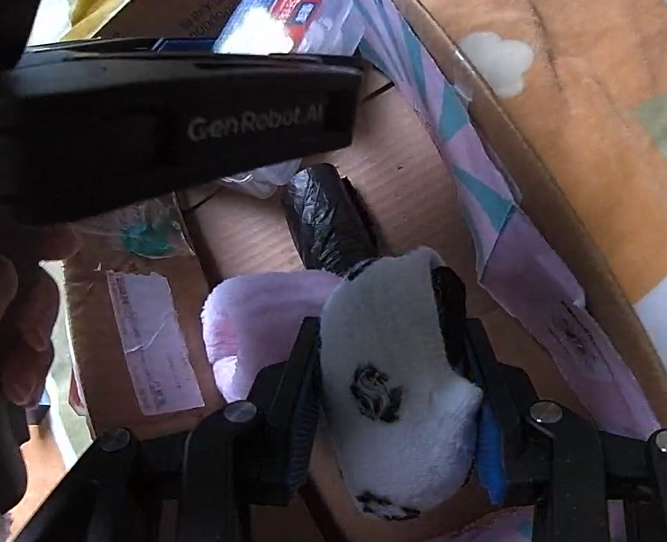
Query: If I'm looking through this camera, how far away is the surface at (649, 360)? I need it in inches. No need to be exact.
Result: 3 inches.
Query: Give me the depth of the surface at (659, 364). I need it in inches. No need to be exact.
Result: That's 3 inches.
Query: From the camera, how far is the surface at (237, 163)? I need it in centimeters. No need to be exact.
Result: About 8 centimeters from the camera.
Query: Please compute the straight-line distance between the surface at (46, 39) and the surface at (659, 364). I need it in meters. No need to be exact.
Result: 0.57 meters
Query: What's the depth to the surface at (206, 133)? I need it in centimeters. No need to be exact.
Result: Maybe 7 centimeters.
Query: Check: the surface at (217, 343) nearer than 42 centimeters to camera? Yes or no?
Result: yes
